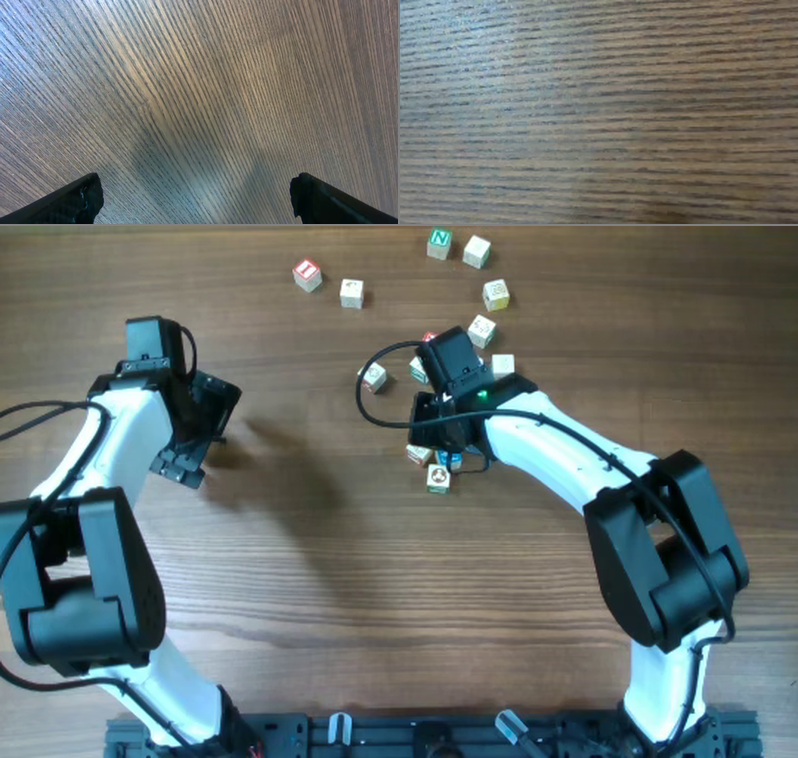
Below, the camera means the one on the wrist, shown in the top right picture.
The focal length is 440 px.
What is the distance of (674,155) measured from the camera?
0.113 metres

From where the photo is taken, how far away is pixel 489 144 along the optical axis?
0.416ft

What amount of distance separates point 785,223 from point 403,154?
0.111 meters

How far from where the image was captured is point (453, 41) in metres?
0.124

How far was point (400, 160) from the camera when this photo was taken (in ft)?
0.449

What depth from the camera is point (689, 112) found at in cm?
11.0

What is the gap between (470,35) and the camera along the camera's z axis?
0.402 feet

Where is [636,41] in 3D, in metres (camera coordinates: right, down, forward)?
(0.009, -0.018, 0.110)

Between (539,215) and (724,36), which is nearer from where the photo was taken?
(724,36)

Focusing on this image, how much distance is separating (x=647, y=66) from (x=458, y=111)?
0.057 meters

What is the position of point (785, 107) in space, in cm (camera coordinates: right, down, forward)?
(4.4, -0.1, 10.3)

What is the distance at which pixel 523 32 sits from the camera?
0.387ft

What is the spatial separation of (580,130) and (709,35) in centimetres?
4.1

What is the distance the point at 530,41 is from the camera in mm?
118

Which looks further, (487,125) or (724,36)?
(487,125)

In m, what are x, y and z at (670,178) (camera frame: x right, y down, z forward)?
(0.018, 0.017, 0.114)

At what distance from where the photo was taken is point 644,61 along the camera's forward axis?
0.363 ft

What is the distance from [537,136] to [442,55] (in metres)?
0.037

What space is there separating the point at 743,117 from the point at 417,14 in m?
0.095
